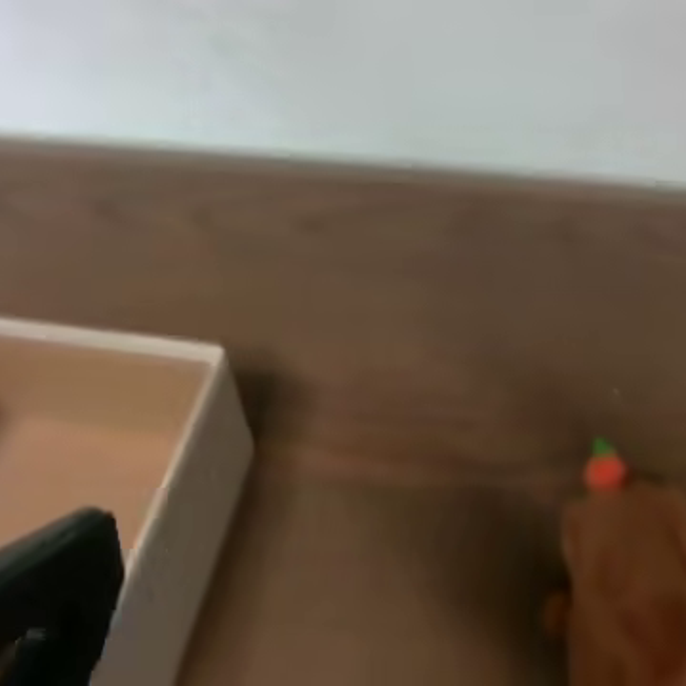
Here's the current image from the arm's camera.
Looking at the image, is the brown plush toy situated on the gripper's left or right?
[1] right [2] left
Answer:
1
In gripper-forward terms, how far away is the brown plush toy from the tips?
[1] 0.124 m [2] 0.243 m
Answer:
1
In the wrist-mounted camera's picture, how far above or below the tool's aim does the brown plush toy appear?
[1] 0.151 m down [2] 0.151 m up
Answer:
1
